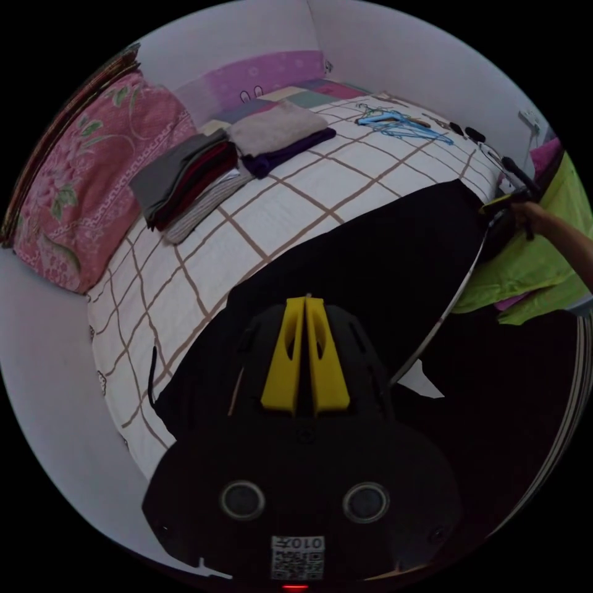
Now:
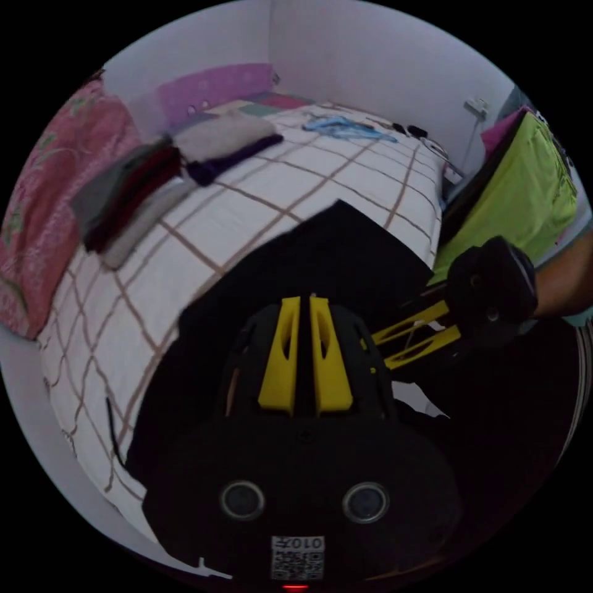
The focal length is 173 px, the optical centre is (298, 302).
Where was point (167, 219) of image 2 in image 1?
[224, 207]
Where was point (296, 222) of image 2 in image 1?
[338, 222]
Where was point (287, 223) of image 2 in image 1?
[330, 223]
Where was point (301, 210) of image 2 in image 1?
[344, 212]
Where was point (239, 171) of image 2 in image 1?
[292, 166]
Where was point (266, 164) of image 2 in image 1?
[317, 160]
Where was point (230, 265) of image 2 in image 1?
[276, 255]
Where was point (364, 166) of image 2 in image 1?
[414, 169]
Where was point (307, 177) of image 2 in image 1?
[355, 177]
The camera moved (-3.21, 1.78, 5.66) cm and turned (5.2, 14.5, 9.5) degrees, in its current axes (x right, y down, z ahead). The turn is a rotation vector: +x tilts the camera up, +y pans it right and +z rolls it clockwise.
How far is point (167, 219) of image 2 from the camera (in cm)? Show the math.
In image 1: (224, 207)
Lens distortion: too large to triangulate
Depth ≈ 39.2 cm
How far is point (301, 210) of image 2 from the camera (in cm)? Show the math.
In image 1: (344, 212)
Lens distortion: too large to triangulate
Depth ≈ 40.2 cm
